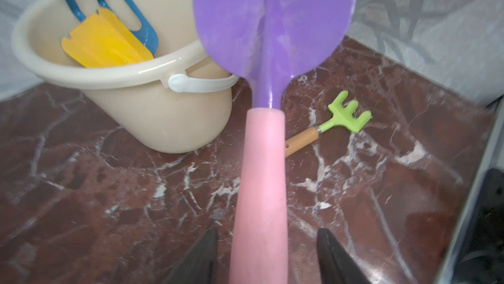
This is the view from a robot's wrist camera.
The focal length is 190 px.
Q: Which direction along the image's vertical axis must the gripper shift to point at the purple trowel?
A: Up
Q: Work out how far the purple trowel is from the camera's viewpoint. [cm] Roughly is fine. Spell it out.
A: Eight centimetres
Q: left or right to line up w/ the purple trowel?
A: Right
